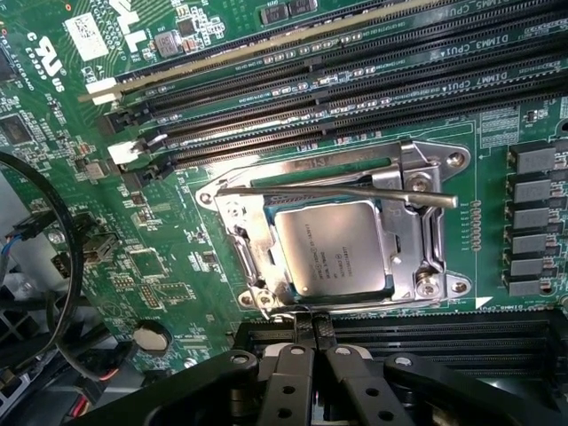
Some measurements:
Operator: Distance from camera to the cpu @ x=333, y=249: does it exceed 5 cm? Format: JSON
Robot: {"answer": true}
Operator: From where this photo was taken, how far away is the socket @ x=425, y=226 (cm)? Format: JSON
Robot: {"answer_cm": 12.7}
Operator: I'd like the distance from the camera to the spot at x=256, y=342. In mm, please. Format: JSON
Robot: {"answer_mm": 178}
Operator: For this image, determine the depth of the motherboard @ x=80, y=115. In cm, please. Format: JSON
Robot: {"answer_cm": 13.7}
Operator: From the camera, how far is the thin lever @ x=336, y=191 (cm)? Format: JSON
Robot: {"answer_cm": 12.6}
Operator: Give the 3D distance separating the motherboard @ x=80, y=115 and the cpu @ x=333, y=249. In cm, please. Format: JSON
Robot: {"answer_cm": 11.3}
